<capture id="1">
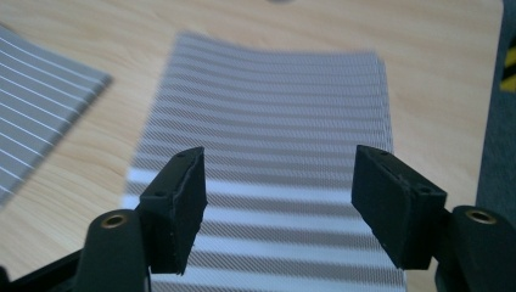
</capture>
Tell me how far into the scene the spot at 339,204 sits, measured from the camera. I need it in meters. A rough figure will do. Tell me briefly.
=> Depth: 0.21 m.
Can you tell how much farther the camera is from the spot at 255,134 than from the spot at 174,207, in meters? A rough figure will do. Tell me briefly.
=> 0.18 m more distance.
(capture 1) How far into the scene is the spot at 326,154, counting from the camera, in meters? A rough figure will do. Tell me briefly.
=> 0.23 m, roughly.
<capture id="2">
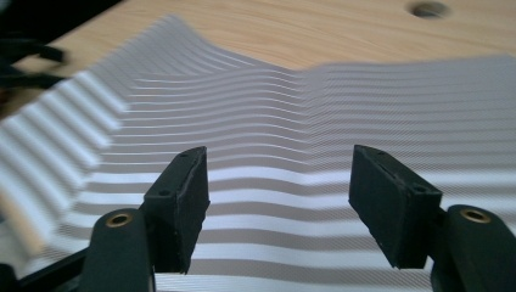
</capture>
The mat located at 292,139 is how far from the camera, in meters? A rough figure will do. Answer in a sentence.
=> I'd estimate 0.27 m.
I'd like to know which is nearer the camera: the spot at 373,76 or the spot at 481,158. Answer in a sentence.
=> The spot at 481,158 is closest.
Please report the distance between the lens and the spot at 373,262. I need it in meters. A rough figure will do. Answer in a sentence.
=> It's roughly 0.19 m from the lens.
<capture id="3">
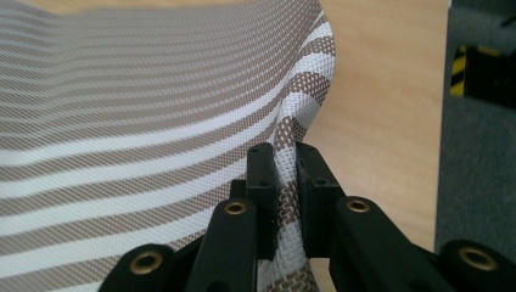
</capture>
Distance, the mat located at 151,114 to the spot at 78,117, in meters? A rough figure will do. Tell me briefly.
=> 0.05 m
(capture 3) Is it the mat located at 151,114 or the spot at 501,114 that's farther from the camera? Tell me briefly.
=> Farther: the spot at 501,114
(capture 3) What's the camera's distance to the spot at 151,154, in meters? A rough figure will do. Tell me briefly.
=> Around 0.18 m.
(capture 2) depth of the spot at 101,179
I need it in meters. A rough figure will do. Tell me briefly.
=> Looks like 0.27 m.
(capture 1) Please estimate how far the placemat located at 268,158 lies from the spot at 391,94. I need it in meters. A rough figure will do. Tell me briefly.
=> Estimated: 0.14 m.
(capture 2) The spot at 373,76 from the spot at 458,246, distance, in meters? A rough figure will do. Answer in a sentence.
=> It comes to 0.28 m.
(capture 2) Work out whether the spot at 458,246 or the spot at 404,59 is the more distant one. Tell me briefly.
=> Probably the spot at 404,59.
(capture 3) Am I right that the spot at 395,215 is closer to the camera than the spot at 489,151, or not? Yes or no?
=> yes
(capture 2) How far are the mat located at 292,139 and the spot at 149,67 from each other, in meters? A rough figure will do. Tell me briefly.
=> Somewhere around 0.23 m.
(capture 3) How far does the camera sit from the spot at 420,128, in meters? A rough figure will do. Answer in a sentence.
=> I'd say 0.20 m.
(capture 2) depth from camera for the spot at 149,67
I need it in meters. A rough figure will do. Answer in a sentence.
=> I'd say 0.36 m.
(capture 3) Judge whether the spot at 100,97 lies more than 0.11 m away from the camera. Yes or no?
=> yes
